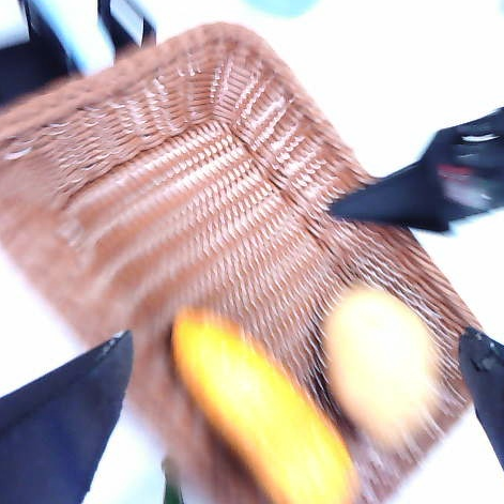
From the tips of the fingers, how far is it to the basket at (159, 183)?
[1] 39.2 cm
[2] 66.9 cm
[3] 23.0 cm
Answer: [3]
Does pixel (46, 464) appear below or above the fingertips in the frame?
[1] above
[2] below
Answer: [2]
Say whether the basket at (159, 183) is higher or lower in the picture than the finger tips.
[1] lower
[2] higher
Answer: [2]
